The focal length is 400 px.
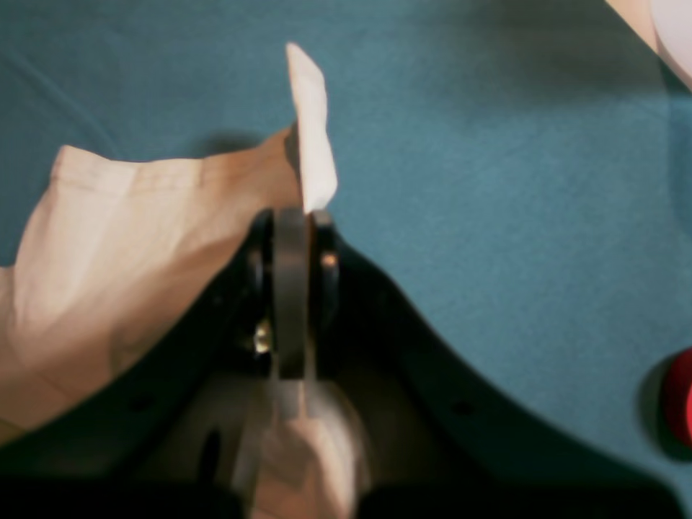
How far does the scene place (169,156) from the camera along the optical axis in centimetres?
17.7

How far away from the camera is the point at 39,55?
17.6cm

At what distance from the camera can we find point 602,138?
0.601 ft

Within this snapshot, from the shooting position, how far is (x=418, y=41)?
0.182m

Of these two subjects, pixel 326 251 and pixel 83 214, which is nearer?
pixel 326 251

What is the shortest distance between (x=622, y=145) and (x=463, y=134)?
2.64 inches

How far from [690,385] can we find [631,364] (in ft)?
0.063

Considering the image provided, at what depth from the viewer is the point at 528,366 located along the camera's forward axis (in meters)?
0.178

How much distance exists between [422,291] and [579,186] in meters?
0.081

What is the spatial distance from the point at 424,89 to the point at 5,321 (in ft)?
0.738

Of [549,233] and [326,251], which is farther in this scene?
[549,233]

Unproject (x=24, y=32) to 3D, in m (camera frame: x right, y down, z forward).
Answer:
(-0.158, -0.112, 0.177)

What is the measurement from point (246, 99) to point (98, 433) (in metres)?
0.163

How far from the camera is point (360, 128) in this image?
0.180m

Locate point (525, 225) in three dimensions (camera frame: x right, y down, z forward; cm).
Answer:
(7.7, -1.5, 18.1)

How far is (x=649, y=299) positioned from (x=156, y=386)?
0.653ft

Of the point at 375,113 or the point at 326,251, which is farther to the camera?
the point at 375,113

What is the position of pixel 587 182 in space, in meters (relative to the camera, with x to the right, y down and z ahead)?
(0.103, -0.033, 0.182)

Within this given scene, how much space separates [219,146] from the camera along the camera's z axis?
0.582 ft

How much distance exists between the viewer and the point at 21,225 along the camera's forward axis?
17.3cm

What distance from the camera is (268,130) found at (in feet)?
0.585
